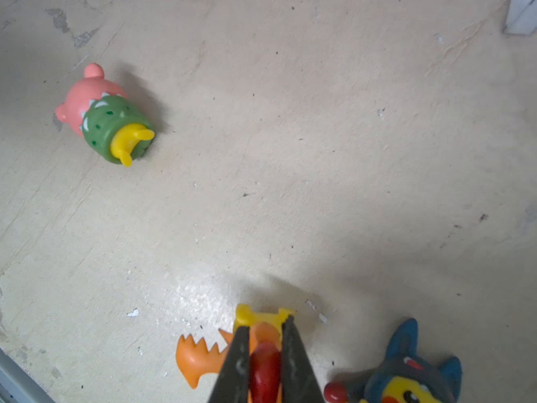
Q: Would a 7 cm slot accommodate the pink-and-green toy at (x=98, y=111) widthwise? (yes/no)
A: Yes
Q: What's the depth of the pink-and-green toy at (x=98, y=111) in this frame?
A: 17.0 cm
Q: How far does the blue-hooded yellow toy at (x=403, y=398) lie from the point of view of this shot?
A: 11.4 cm
